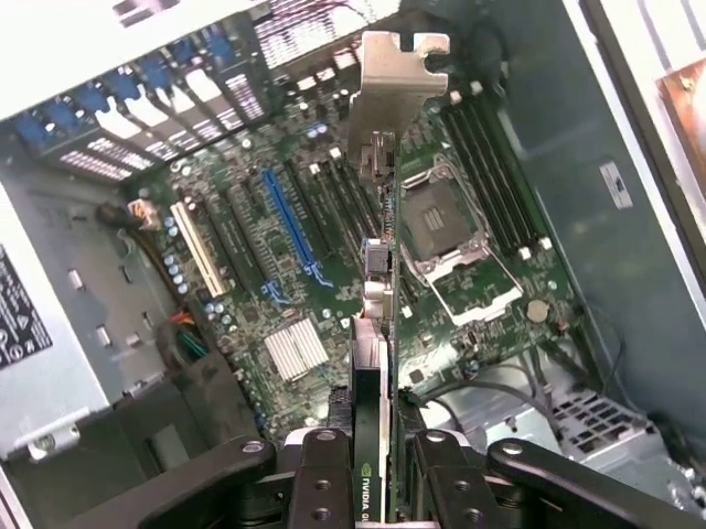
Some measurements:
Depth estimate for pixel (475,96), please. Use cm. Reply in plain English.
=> The distance from the camera to pixel (475,96) is 37.9cm.
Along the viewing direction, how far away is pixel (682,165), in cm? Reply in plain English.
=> Pixel (682,165) sits 42.0cm from the camera.
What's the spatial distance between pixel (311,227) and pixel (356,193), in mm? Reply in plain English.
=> Measured in 3D, the distance from pixel (311,227) to pixel (356,193) is 50mm.
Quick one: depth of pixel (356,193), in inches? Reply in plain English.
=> From where the picture was taken, pixel (356,193) is about 15.1in away.
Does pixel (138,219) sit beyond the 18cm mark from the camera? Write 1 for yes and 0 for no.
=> 1
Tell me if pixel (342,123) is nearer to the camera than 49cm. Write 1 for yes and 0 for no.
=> 1
